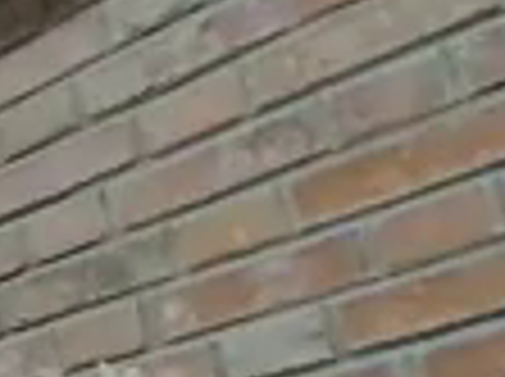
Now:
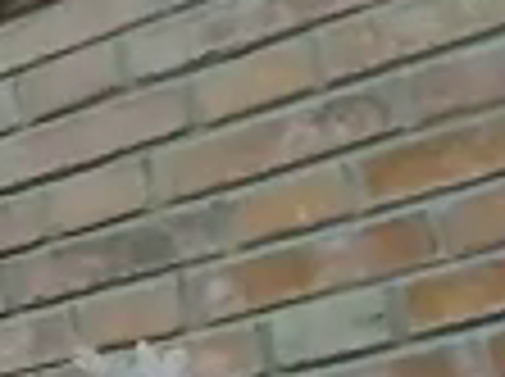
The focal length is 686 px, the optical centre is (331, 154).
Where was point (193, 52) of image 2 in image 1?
[136, 87]
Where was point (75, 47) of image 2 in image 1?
[36, 89]
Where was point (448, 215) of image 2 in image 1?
[378, 234]
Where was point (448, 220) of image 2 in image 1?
[378, 238]
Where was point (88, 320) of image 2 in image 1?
[65, 340]
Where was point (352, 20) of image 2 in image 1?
[276, 45]
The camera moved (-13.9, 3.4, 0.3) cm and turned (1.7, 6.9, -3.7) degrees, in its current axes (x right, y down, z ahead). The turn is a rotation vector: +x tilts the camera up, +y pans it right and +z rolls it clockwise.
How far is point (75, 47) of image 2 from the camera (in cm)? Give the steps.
Match in image 1: (36, 89)
Lens distortion: too large to triangulate
Estimated depth ≈ 66.1 cm
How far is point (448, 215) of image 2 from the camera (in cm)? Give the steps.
Match in image 1: (378, 234)
Lens distortion: small
Corrected for the turn = (378, 234) rotated by (-1.7, -6.9, 3.7) degrees = (289, 255)
Shift in x = 289 - 448 = -159 px
Pixels from centre = 289 - 331 = -42 px
Depth = (focal length · move right - pixels from centre · move ahead) / shift = (686 · (-13.9) - (-42) · 0.3) / (-159) = (-9535.4 - (-12.6)) / (-159) = -9522.8 / (-159) = 59.9 cm
